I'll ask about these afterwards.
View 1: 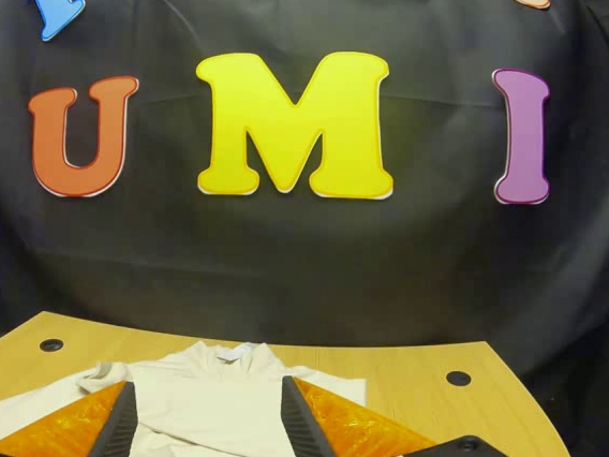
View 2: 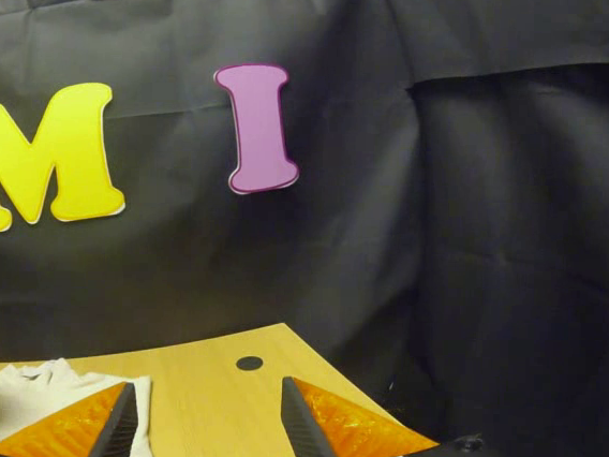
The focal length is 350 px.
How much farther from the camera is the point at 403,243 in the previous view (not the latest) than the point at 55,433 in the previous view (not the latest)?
Around 22.6 inches.
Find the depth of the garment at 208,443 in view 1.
Around 15.3 inches.
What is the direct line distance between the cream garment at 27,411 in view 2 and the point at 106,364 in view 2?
Around 8.9 inches.
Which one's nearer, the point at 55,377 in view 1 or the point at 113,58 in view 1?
The point at 55,377 in view 1.
